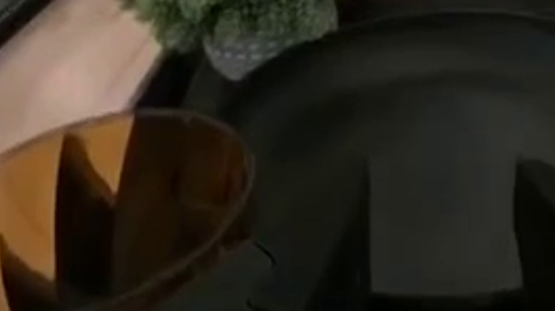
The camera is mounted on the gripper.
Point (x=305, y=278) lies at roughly 6.8 centimeters from the camera.
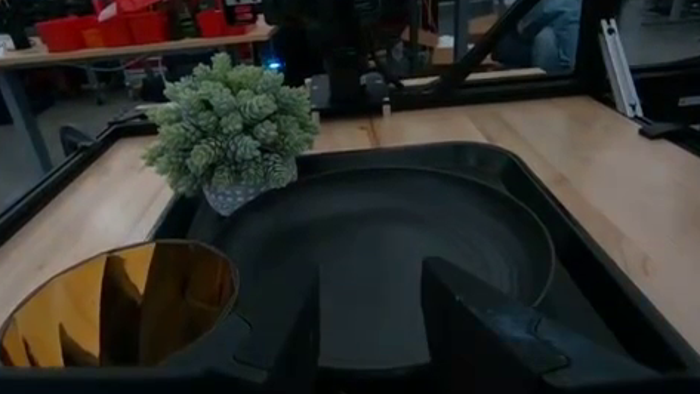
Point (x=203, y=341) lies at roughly 6.5 centimeters from the camera.
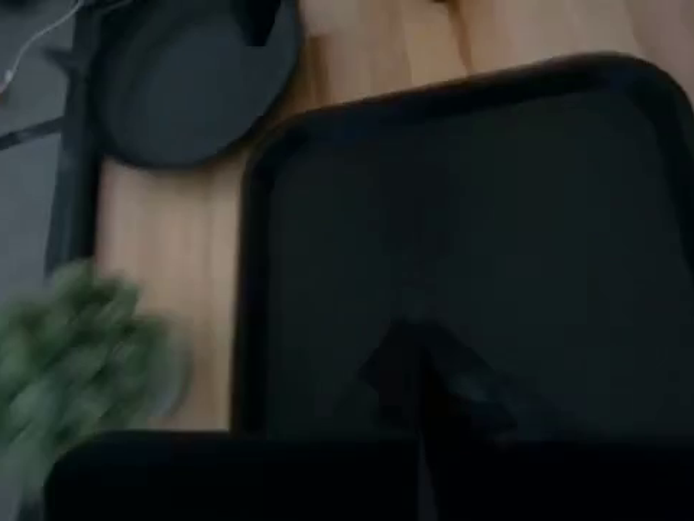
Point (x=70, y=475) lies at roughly 3.7 centimeters from the camera.
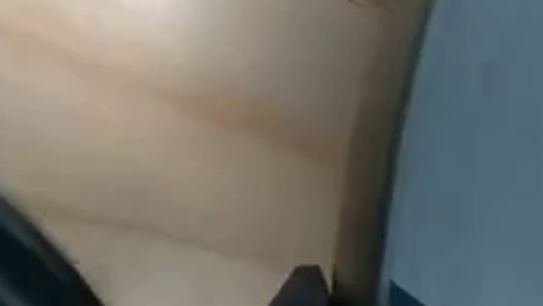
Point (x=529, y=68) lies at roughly 12.1 centimeters from the camera.
